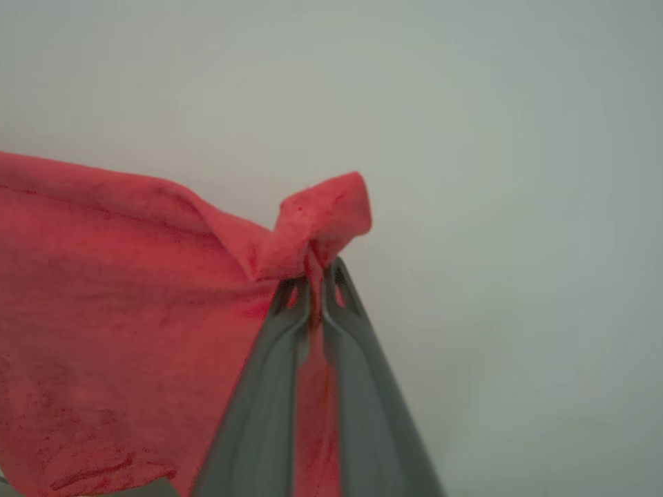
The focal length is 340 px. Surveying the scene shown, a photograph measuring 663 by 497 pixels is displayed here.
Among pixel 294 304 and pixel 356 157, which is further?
pixel 356 157

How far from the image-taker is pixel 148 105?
8.00 inches

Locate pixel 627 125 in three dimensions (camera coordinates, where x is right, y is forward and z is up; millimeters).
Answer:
(159, 184, 66)

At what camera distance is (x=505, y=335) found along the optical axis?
0.822 feet

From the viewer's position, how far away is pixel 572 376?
0.853 ft

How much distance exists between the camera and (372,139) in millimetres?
200

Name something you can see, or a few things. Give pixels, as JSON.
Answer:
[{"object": "garment", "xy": [79, 290]}]

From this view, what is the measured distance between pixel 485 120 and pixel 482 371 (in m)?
0.185

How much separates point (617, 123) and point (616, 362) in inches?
6.79

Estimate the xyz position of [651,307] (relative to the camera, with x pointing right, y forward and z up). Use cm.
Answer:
(21.2, 22.9, -3.9)

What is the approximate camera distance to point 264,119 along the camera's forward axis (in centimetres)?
20.0

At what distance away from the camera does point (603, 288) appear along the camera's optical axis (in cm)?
22.6

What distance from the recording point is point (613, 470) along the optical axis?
29.9 centimetres

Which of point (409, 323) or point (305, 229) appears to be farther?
point (409, 323)

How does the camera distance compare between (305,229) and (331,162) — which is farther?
(331,162)

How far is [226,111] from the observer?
0.200 meters

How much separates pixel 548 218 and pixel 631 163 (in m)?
0.050

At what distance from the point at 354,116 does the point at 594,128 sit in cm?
13.0
